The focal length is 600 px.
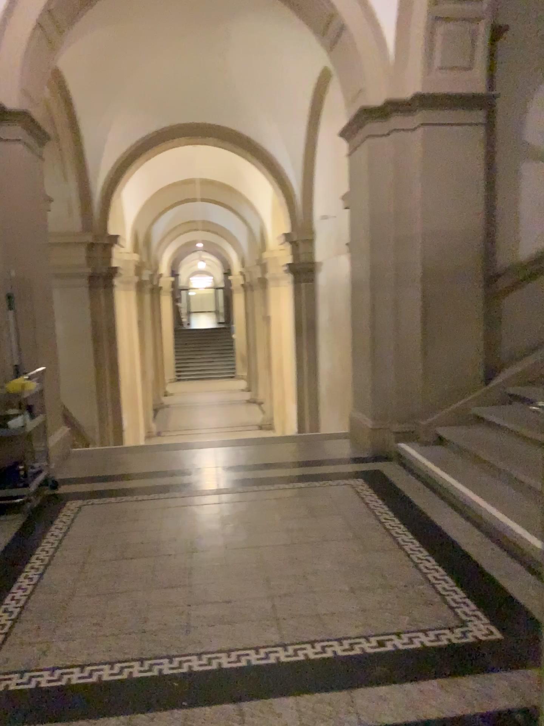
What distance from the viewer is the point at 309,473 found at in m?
4.90

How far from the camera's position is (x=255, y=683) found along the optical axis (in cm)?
226

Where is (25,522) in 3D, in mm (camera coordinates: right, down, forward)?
(-1657, 1076, 3998)

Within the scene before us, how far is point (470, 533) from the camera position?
3.61m

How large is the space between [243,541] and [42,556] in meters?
1.17

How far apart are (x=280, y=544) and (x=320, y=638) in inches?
39.2

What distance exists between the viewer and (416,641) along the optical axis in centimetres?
250

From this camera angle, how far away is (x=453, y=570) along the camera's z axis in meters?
3.13

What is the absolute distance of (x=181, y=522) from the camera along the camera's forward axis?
3.93 metres

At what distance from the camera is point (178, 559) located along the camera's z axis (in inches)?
133

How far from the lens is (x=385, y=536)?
360 cm

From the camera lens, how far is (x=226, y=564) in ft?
10.8

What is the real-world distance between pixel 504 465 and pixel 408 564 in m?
1.32

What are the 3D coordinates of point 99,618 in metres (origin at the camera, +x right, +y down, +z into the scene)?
(-0.81, 1.19, 2.77)

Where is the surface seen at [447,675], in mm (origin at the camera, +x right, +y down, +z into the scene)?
(670, 1205, 2293)
